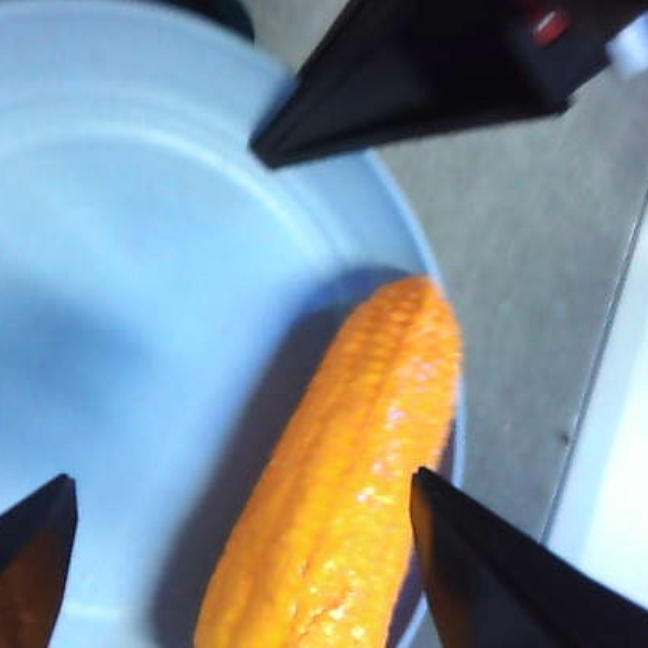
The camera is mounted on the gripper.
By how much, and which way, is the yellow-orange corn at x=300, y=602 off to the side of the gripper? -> Right 1.3 cm
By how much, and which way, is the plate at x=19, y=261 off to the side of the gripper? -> Left 6.8 cm
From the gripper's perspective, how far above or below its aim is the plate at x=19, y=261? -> Up 1.1 cm
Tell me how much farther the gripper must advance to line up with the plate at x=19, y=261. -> Around 10.1 cm
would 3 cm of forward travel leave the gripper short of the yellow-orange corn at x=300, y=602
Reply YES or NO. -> YES
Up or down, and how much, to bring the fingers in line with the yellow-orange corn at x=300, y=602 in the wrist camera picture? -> Down 6.5 cm
